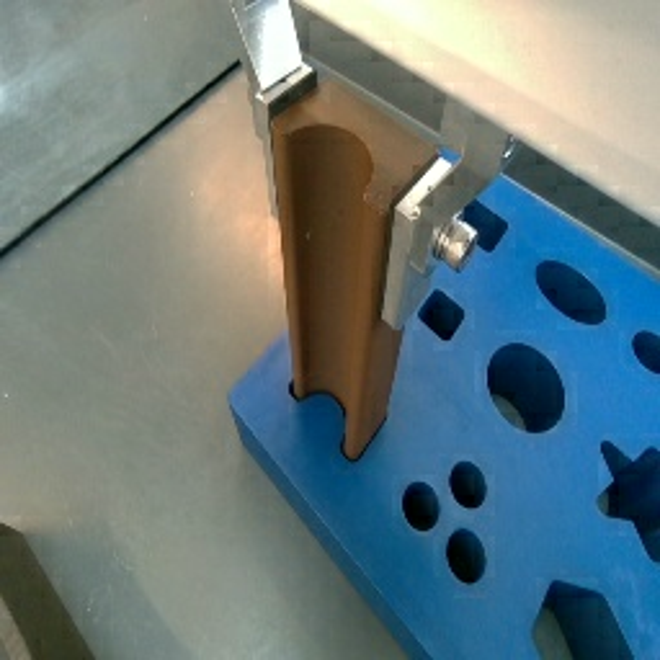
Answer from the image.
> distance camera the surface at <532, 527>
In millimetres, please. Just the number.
197
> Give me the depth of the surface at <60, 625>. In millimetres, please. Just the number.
210
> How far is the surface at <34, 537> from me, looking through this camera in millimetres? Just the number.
244
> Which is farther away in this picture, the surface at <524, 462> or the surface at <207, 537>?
surface at <207, 537>
